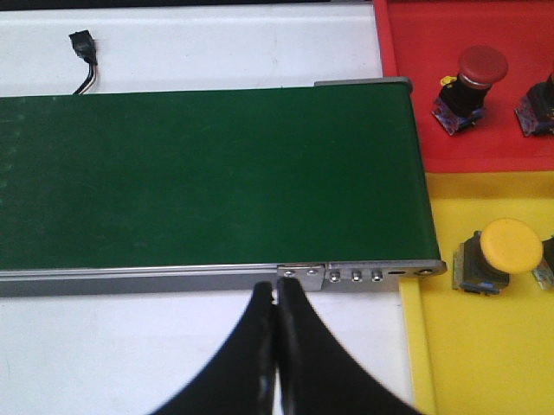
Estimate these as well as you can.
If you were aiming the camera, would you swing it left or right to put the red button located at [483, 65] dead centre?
Right
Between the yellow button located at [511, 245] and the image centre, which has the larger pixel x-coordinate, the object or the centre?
The object
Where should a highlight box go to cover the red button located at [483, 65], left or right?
Right
